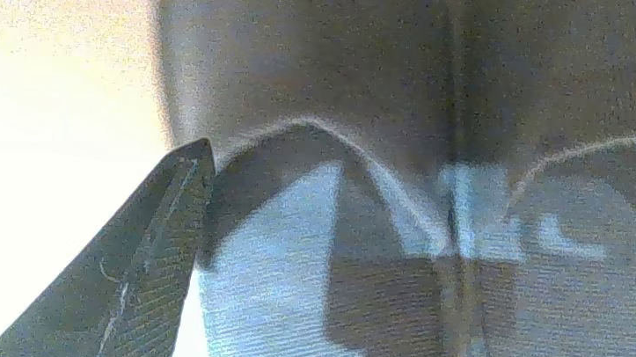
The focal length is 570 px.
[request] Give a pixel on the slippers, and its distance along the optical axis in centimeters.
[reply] (x=456, y=61), 20.7 cm
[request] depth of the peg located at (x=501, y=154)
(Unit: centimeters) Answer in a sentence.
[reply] I don't see a peg.
